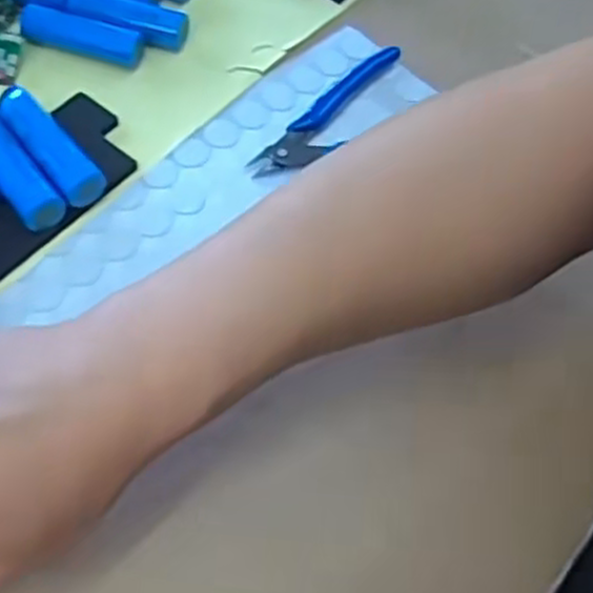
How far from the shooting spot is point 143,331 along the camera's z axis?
0.968ft

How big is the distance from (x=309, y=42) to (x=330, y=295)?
0.808ft

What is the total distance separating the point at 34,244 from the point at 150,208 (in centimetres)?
6.1

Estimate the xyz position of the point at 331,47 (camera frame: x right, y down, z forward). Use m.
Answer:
(0.022, -0.152, 0.497)

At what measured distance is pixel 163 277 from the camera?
1.013ft

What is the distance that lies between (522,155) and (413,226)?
1.93 inches

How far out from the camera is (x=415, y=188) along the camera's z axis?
1.007 ft

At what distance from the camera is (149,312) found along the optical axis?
300 mm

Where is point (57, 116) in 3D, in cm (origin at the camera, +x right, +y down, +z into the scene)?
(-13.0, -9.8, 43.8)

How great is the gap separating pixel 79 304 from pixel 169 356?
116 millimetres

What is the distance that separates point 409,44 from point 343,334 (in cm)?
32.2

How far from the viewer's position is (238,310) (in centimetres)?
29.8

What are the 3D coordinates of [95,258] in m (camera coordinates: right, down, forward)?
(-0.099, -0.019, 0.405)

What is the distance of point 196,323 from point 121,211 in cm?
14.5

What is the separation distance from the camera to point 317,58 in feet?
1.614

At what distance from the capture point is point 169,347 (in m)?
0.291

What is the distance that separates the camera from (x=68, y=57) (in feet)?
1.535

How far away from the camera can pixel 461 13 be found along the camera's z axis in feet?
1.890
